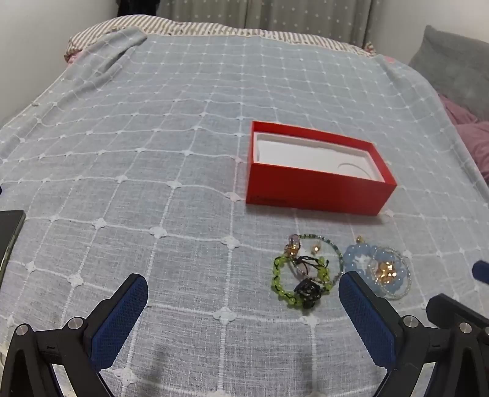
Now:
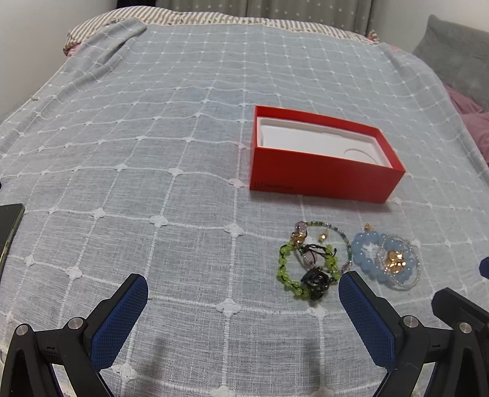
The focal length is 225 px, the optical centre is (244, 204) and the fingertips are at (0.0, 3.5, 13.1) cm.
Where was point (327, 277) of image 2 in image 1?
[318, 287]
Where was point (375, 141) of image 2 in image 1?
[368, 155]
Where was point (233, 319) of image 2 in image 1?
[229, 326]
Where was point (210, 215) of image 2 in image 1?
[207, 227]
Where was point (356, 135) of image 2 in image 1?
[350, 149]
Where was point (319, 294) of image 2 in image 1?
[311, 303]
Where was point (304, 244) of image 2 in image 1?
[298, 256]
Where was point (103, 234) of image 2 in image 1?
[104, 243]
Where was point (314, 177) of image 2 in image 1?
[308, 191]
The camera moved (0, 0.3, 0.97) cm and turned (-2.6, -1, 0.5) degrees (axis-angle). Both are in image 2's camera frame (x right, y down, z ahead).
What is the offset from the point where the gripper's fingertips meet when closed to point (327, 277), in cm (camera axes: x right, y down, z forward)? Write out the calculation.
Match in image 1: (318, 287)
Lens distortion: too large to triangulate
Depth ≈ 16.8 cm
Right of the camera ≈ 6.7 cm
Down from the camera ≈ 5.9 cm
From the fingertips = (right, down, depth) − fingertips = (6.7, 5.9, 16.8) − (0.0, 3.5, 13.1) = (6.7, 2.4, 3.7) cm
Between the fingers? no
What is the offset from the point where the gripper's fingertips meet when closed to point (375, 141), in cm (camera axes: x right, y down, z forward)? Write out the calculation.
Match in image 1: (368, 155)
Lens distortion: too large to triangulate
Depth ≈ 27.0 cm
Right of the camera ≈ 18.4 cm
Down from the camera ≈ -9.0 cm
From the fingertips = (right, down, depth) − fingertips = (18.4, -9.0, 27.0) − (0.0, 3.5, 13.1) = (18.4, -12.5, 13.9) cm
Between the fingers? no
